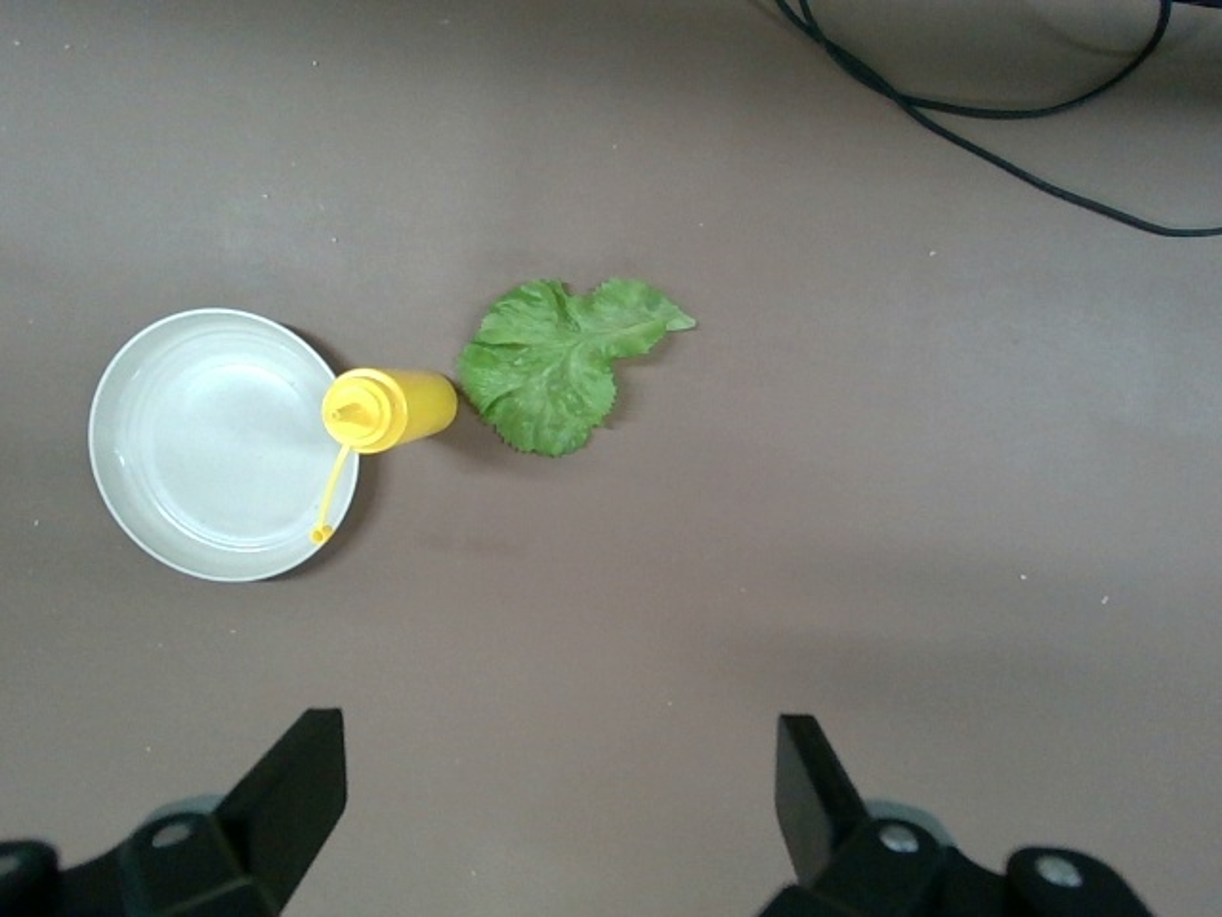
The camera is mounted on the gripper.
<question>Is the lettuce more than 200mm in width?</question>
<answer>No</answer>
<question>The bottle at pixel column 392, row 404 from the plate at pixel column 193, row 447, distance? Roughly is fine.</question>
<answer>242mm</answer>
